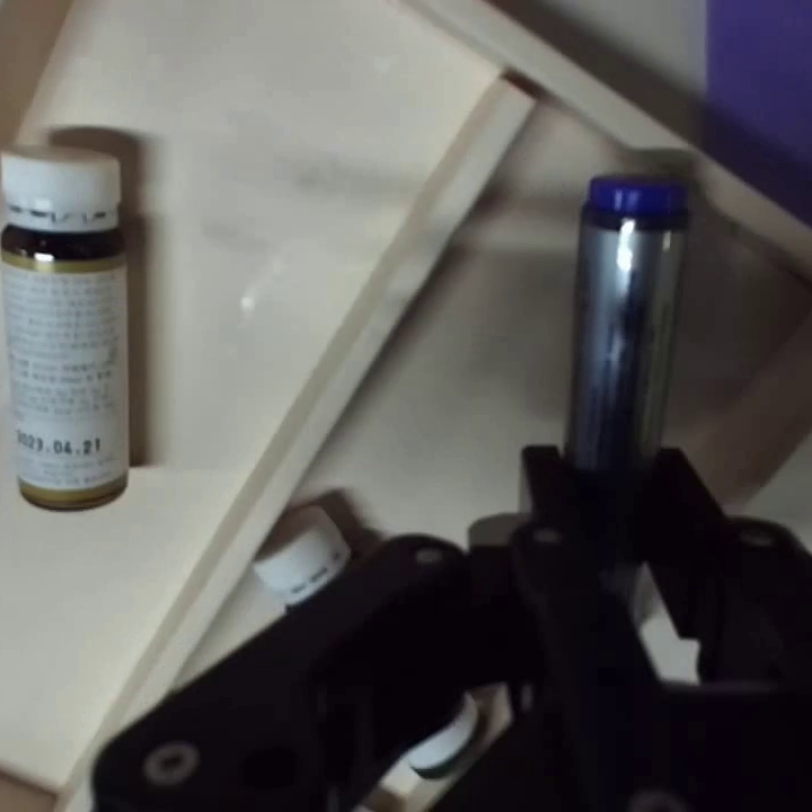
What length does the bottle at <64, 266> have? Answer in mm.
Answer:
Approximately 79 mm.
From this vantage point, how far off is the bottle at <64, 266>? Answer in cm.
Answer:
Depth: 16.5 cm.
